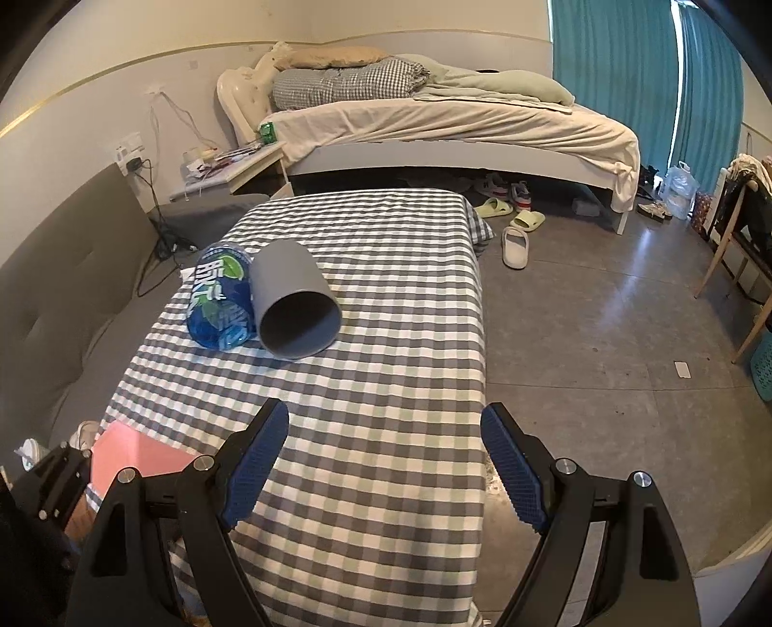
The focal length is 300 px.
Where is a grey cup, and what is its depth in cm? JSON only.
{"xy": [295, 303], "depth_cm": 29.3}
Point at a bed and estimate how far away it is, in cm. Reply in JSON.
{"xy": [459, 125], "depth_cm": 109.2}
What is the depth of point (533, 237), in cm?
122.3
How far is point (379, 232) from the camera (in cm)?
38.6
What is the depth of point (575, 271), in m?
1.048
